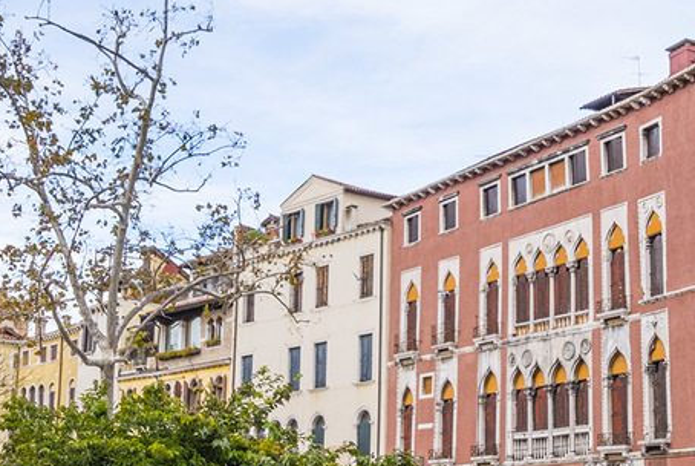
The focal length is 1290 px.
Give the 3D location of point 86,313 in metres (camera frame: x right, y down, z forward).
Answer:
(-5.93, 1.83, 29.60)

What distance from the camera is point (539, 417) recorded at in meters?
37.5

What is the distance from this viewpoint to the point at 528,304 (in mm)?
38489

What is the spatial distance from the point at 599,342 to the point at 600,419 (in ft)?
6.89

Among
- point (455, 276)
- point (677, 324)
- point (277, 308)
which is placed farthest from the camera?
point (277, 308)

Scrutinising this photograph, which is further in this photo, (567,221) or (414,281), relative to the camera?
(414,281)

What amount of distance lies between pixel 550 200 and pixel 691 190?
6.24 metres

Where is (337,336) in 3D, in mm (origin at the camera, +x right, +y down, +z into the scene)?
(-358, 3757, 46892)

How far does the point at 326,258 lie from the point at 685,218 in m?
18.2

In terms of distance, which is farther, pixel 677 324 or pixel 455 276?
pixel 455 276

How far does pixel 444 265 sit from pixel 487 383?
15.1 feet

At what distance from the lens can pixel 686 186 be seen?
32.7 meters

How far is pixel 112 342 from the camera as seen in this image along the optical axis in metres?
29.6

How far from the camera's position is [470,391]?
1584 inches

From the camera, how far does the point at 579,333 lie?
3608 centimetres

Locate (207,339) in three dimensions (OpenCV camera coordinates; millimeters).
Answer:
(-5909, 4500, 54741)

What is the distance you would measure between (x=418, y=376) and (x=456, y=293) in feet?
10.6

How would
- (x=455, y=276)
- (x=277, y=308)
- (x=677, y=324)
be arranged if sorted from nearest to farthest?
(x=677, y=324)
(x=455, y=276)
(x=277, y=308)

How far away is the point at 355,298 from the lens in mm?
46363

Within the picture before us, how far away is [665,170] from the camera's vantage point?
33600 mm

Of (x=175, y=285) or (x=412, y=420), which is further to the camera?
(x=412, y=420)

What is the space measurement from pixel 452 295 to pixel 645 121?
1012 centimetres

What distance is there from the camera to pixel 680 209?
32819 millimetres
